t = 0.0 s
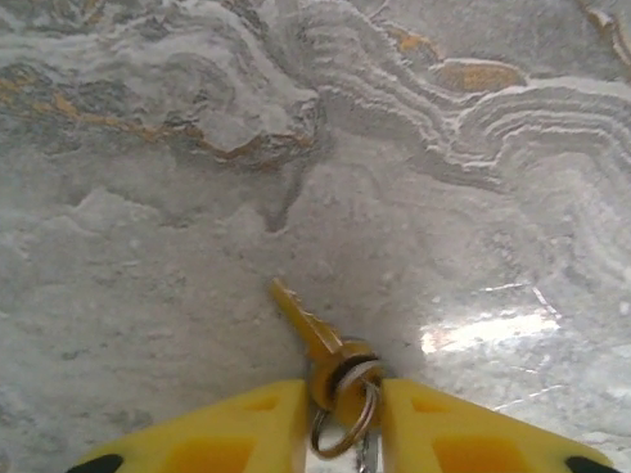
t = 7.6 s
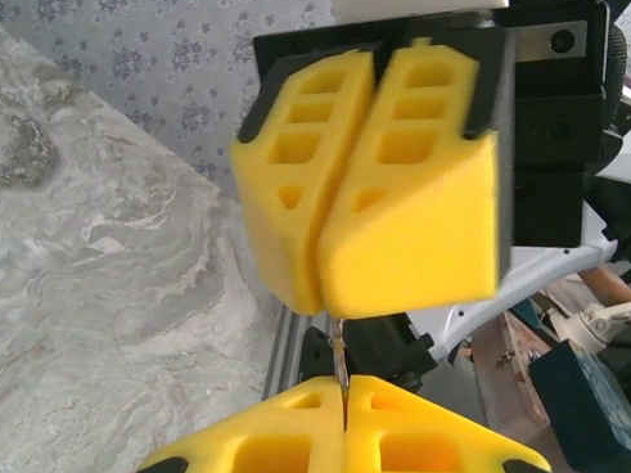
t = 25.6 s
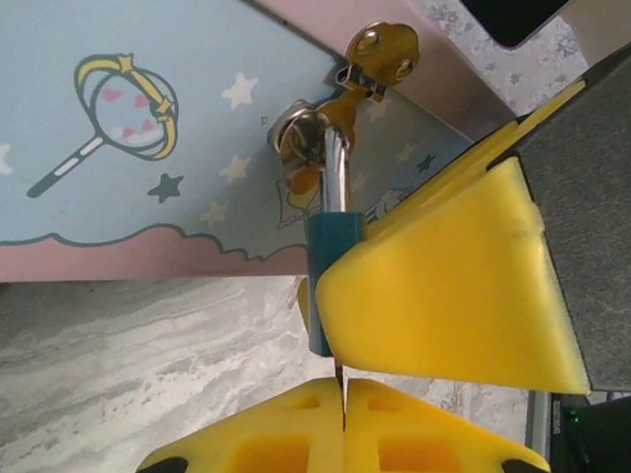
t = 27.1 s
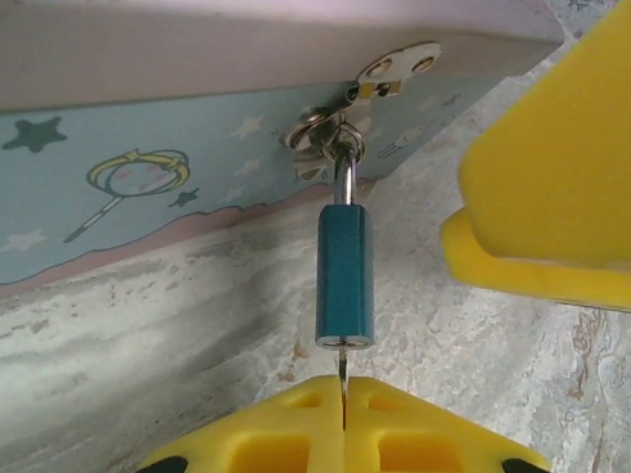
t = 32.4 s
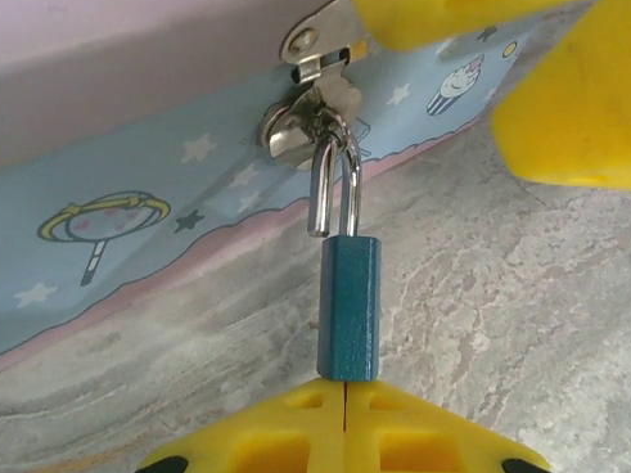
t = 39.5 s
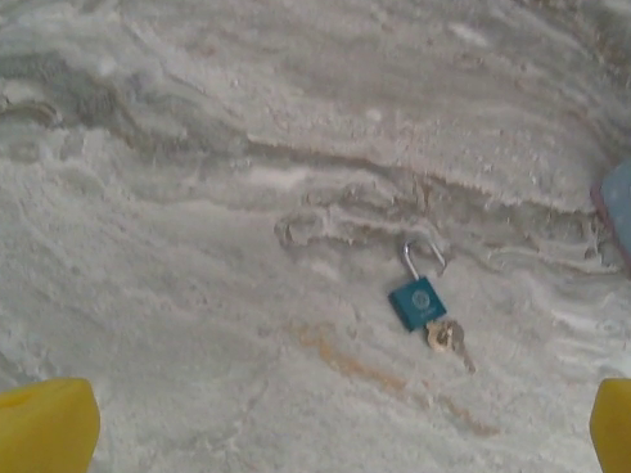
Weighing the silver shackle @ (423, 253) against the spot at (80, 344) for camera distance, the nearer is the spot at (80, 344).
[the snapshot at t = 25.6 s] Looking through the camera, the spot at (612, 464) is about 36.5 cm away.
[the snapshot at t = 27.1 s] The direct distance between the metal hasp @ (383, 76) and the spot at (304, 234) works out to 6.5 cm.
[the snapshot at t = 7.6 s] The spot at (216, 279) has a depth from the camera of 57.7 cm.
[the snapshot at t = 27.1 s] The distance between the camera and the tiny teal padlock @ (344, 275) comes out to 9.3 cm.
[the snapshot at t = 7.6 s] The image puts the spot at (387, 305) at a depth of 8.2 cm.
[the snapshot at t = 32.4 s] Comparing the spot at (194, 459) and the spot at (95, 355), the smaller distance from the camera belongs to the spot at (194, 459).
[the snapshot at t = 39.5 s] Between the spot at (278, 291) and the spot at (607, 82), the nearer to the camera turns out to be the spot at (278, 291).
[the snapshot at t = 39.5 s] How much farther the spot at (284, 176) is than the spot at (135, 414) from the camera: 5.8 cm.
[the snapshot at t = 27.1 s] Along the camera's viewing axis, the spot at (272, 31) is 6.2 cm out.
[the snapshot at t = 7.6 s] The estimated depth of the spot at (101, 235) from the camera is 50.0 cm.
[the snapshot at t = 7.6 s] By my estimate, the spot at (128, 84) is 64.6 cm from the camera.
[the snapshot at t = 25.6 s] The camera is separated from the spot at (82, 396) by 13.5 cm.
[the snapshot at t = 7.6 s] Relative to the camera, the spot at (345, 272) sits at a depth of 7.5 cm.
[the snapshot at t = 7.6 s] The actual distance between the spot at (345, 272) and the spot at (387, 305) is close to 1.1 cm.
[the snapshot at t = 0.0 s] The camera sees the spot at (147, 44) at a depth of 7.3 cm.
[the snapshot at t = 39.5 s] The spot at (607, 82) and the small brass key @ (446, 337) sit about 24.1 cm from each other.
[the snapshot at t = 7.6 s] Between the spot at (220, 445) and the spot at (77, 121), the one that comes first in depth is the spot at (220, 445).
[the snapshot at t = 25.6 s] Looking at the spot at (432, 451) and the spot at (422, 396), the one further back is the spot at (422, 396).
